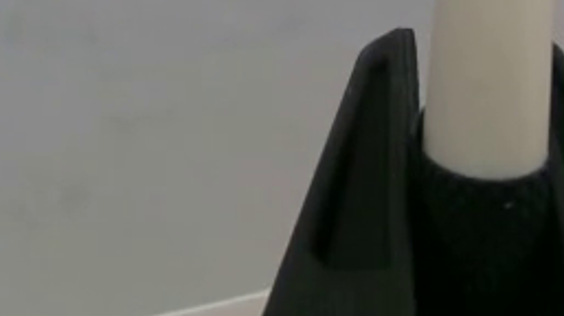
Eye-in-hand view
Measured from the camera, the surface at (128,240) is 61.1 cm away.
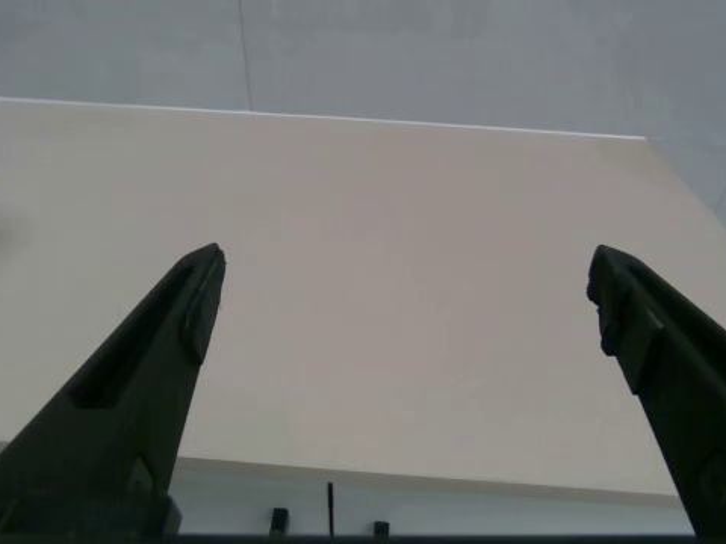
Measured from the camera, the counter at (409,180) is 57.9 cm away.
